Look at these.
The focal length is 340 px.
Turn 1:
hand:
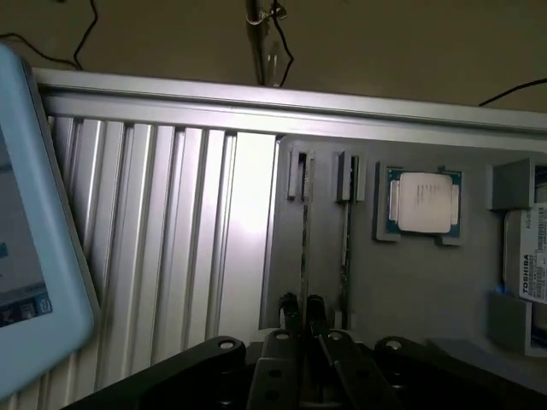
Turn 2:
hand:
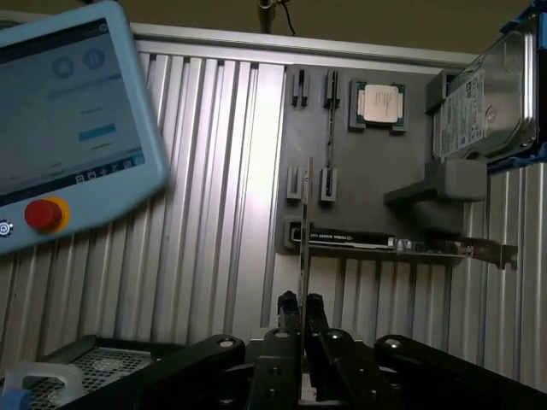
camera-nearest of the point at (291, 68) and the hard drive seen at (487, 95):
hard drive seen at (487, 95)
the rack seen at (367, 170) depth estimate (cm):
37
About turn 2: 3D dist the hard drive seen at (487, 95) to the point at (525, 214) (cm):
18
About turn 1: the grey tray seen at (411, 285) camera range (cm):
24
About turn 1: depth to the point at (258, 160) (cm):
26
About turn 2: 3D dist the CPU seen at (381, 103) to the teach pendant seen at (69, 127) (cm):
33
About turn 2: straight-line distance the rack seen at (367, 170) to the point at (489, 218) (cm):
15
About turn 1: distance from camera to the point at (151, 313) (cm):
25
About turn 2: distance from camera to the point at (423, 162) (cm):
37
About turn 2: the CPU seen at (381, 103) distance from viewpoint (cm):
36
